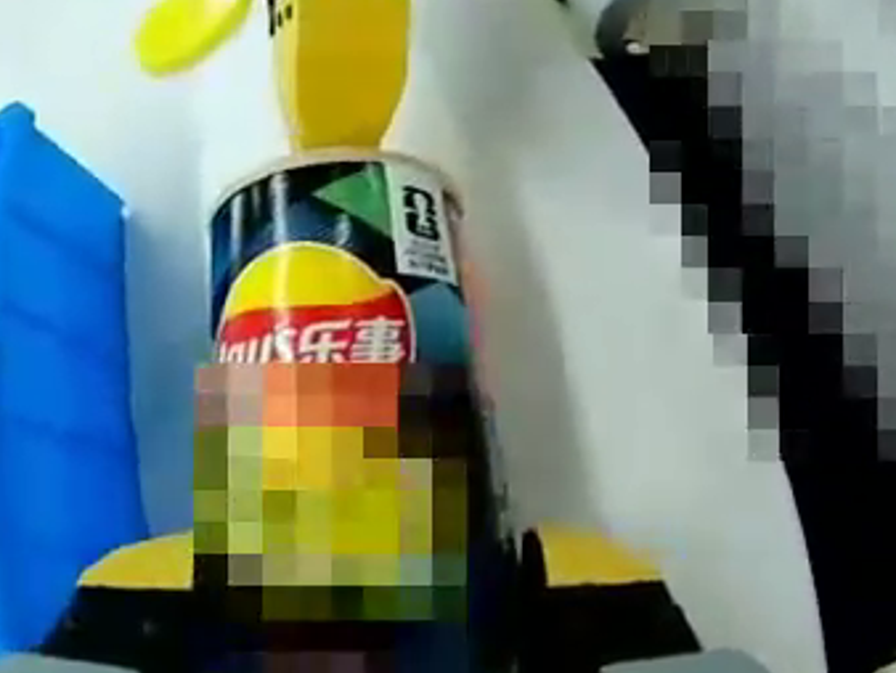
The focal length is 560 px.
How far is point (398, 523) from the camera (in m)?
0.086
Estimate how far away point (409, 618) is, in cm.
7.9
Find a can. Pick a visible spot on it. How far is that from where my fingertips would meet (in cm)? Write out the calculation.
Where the fingertips would meet: at (359, 487), depth ≈ 12.4 cm
Can: at (337, 268), depth ≈ 10.5 cm
Forward = object depth - fingertip depth = 10.5 - 12.4 = -1.9 cm
Right of the fingertips ≈ -0.4 cm
Down from the fingertips ≈ -5.1 cm
Distance = sqrt(forward^2 + right^2 + down^2) = sqrt((-1.9)^2 + (-0.4)^2 + (-5.1)^2) = 5.5 cm
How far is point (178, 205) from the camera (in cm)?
22.0
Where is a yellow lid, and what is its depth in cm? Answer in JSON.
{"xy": [197, 17], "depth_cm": 26.5}
